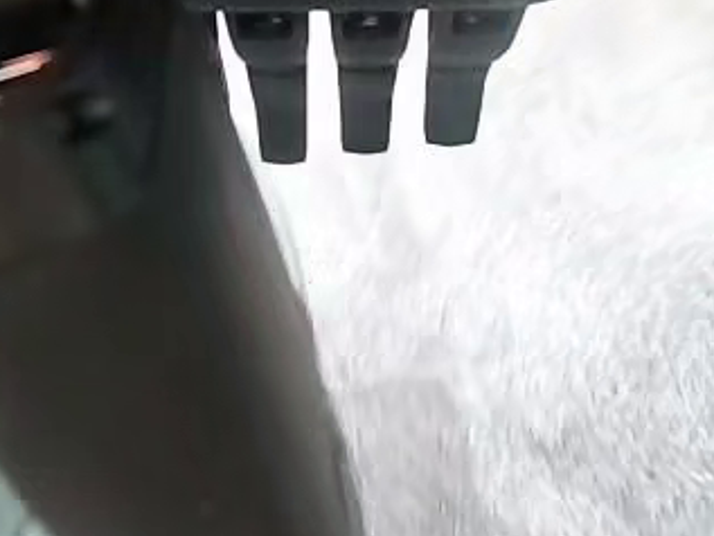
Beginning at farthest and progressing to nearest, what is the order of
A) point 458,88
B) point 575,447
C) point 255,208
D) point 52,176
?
point 575,447 > point 458,88 > point 255,208 > point 52,176

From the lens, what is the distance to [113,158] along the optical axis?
0.173ft

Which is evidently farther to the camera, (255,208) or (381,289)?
(381,289)

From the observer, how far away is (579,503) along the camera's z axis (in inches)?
22.54

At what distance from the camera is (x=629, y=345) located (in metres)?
0.605

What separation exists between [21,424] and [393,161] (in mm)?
658

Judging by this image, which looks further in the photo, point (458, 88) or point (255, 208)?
point (458, 88)

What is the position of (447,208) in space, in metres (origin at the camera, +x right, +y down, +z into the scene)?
(0.088, -0.061, 0.676)

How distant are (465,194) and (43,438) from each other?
63.4 centimetres

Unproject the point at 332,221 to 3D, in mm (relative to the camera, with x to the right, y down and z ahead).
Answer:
(-27, -49, 690)

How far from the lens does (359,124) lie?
14.0 cm

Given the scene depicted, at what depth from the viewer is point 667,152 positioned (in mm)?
664

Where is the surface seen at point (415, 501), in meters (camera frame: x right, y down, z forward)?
(0.046, 0.190, 0.587)

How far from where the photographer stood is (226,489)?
8.1 centimetres

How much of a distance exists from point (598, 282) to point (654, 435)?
132 mm

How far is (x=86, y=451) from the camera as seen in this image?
70 mm

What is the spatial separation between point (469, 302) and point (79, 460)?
58.2 centimetres

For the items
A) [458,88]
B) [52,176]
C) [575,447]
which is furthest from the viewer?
[575,447]

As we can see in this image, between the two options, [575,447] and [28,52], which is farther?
[575,447]

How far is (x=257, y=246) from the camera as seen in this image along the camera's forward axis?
0.072 metres

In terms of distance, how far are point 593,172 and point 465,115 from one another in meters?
0.571

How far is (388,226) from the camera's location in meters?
0.678

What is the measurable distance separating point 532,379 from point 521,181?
193mm
